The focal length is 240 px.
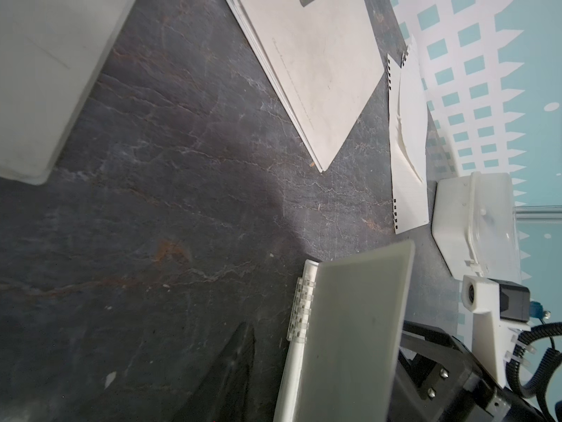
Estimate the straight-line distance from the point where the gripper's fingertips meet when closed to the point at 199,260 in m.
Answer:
0.08

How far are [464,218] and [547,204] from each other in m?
0.48

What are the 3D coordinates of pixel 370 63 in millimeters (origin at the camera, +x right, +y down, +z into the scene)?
(119, -182, 298)

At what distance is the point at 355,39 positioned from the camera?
10.71 inches

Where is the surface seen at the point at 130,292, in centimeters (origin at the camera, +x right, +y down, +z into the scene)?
(-7.5, 3.8, 12.5)

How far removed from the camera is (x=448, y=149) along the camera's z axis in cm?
61.0

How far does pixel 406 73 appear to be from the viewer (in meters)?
0.39

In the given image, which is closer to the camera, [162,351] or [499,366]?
[162,351]

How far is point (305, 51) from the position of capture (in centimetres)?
21.1

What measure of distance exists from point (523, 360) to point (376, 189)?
8.46 inches

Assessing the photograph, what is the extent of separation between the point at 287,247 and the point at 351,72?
0.661 feet

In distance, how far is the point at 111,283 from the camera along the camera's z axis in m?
0.12

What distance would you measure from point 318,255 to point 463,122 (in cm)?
55.5

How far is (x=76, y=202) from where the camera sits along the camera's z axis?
11.2 cm

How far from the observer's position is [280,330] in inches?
7.53

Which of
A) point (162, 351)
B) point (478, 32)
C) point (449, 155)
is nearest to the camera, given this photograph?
point (162, 351)

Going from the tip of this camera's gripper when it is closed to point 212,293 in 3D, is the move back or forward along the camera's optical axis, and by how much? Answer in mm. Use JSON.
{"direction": "forward", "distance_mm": 57}

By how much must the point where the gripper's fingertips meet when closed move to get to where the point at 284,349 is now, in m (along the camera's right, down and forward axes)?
(-0.003, 0.056, 0.098)

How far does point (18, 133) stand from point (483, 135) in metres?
0.76

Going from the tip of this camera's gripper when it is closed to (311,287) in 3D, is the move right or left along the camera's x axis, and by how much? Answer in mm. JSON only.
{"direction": "right", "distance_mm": 19}

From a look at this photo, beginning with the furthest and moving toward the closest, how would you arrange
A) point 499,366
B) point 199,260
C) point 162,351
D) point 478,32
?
1. point 478,32
2. point 499,366
3. point 199,260
4. point 162,351

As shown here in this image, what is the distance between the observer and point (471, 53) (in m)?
0.41

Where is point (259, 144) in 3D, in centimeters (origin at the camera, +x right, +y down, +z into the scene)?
(-1.6, -4.8, 18.1)

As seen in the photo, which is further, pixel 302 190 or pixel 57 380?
pixel 302 190

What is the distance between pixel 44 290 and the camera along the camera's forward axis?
0.345ft

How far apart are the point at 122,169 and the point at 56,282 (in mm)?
53

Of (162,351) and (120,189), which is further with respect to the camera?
(120,189)
